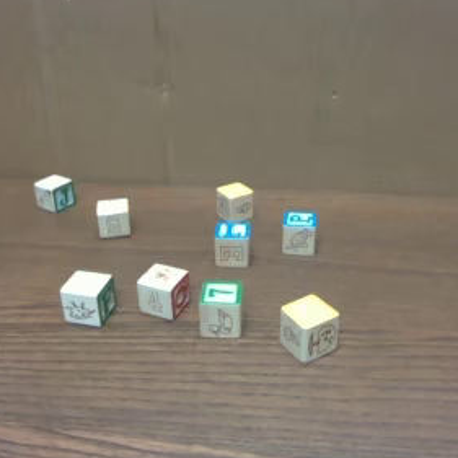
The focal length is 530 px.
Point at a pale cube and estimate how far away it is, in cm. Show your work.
Position in the image: (310, 320)
Endpoints: (309, 295), (309, 361)
Size in the image = 361 − 295 = 66 px
Actual size ≈ 4.5 cm
Distance = focal length × actual size ÷ size in the image = 530 × 4.5 ÷ 66 = 36.1 cm
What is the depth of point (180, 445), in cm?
30.6
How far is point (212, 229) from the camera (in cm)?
54.7
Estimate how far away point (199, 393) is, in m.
0.34
